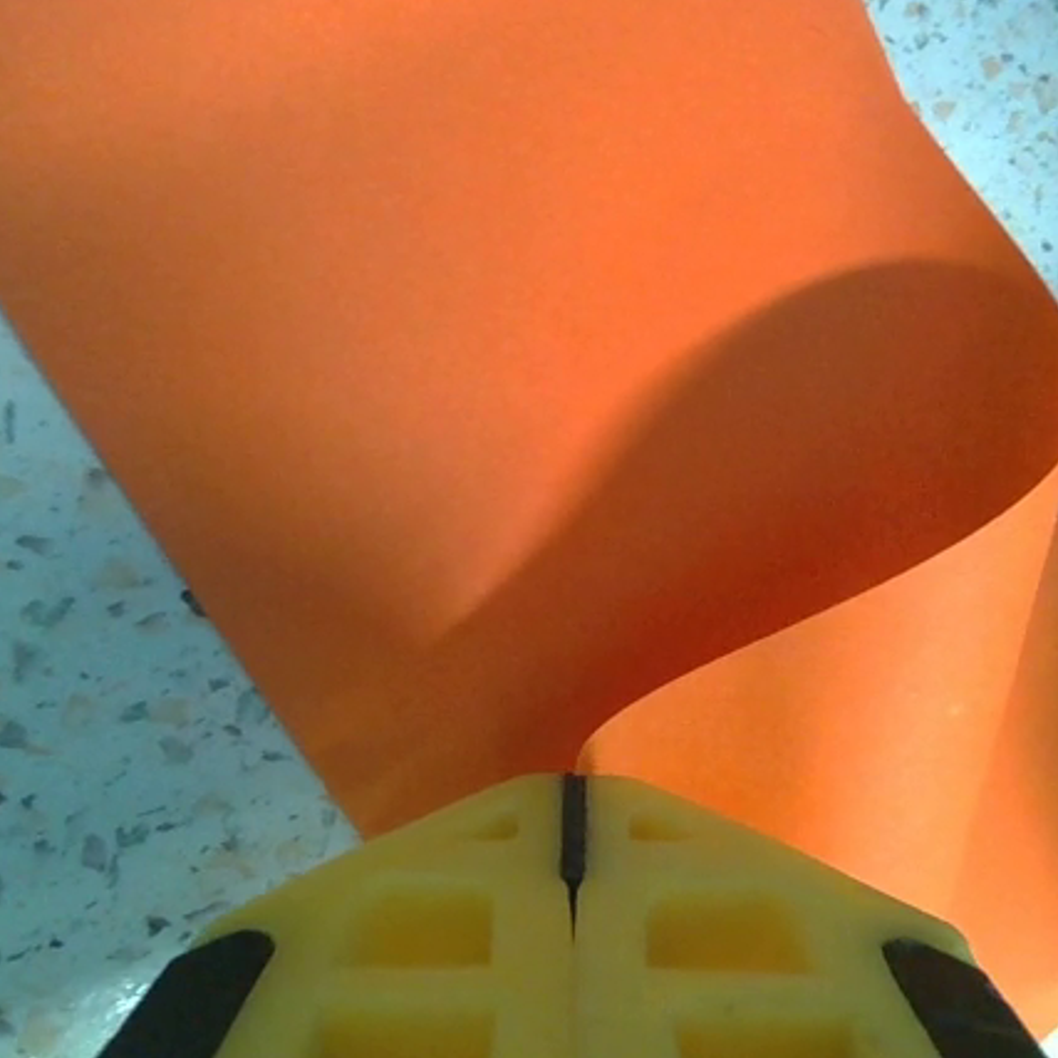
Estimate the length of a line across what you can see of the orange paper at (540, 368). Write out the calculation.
Actual size ~ 9.9 cm
Opposite edges: (202, 597), (915, 116)
Size in pixels = sqrt((915 - 202)**2 + (597 - 116)**2) = 860 px
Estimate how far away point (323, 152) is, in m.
0.094
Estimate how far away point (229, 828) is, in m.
0.097
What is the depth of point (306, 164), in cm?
9.4
